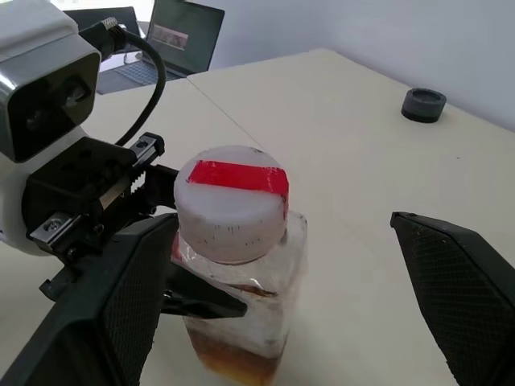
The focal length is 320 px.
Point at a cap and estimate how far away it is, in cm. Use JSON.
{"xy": [231, 189], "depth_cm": 10.4}
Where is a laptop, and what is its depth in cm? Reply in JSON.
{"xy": [183, 28], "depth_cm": 93.2}
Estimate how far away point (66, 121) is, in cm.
12.7
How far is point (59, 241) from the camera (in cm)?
12.6
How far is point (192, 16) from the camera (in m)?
0.917
